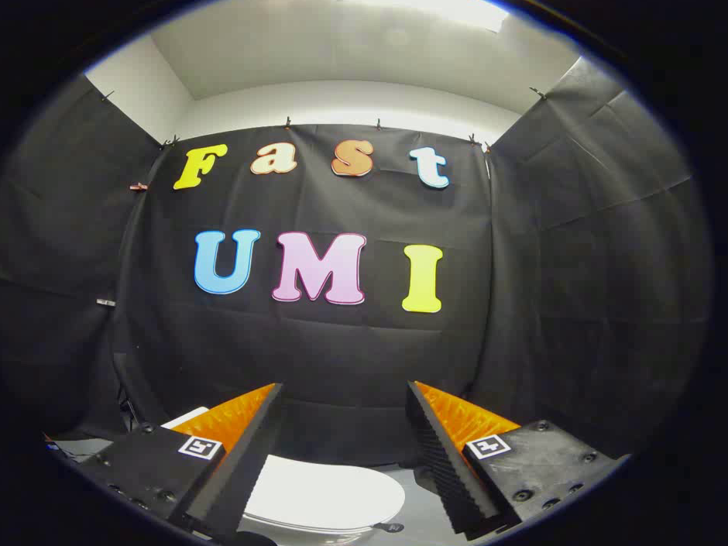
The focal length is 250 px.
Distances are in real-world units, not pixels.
Euclidean point 238,282–point 199,147: 108 cm
point 324,290 or point 437,208 farther away: Point 437,208
nearer of point 212,333 and point 199,147: Point 212,333
point 238,282 camera depth: 96 cm
Euclidean distance point 437,208 to point 197,246: 115 cm
point 367,428 distance from viewpoint: 87 cm
